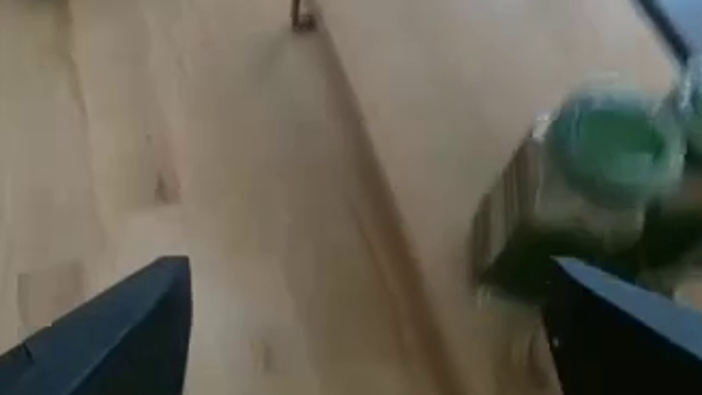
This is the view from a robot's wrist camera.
(1) Is the green-lidded spice jar at pixel x=595, y=164 narrower than a width of 4 inches? True or false?
Solution: true
(2) For horizontal centring in the photo, must the green-lidded spice jar at pixel x=595, y=164 travel left or right?
Solution: left
